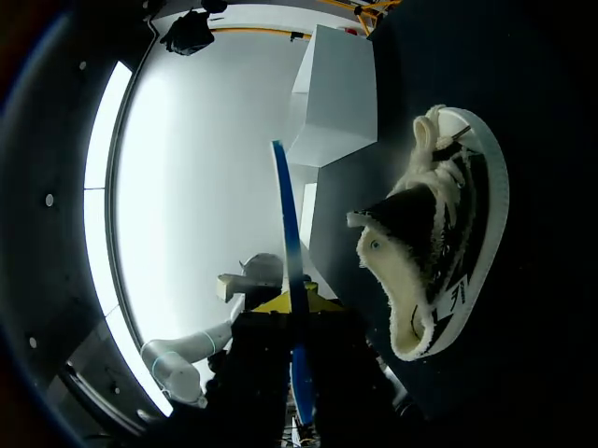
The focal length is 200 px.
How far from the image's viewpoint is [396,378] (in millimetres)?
206

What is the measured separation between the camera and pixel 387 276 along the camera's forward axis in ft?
0.572

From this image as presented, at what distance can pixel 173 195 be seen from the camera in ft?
4.563

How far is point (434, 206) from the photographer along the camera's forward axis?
0.107 m

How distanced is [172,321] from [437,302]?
7.069 ft

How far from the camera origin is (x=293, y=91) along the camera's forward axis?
0.629 meters

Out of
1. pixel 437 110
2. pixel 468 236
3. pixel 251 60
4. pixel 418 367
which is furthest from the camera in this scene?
pixel 251 60

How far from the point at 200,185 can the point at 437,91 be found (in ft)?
5.297

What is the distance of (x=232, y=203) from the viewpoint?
1.505m

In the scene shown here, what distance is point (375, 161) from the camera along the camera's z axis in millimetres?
339

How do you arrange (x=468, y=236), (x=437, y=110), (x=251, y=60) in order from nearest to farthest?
(x=468, y=236) → (x=437, y=110) → (x=251, y=60)

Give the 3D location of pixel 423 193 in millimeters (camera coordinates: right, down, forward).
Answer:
(84, -20, 116)

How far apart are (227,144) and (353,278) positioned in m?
1.458

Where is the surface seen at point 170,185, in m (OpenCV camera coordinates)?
(-1.102, -0.314, 1.374)

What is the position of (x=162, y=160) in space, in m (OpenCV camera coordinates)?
(-1.199, -0.538, 1.323)

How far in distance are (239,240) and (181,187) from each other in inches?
26.54

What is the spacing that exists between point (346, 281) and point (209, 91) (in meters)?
1.792

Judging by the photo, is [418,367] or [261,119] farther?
[261,119]

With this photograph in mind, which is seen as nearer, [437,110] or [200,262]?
[437,110]

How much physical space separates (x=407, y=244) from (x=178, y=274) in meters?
1.844

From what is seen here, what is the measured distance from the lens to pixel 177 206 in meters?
1.410

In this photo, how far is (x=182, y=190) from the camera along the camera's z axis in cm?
140.4

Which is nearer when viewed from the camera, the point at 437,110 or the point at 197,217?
the point at 437,110
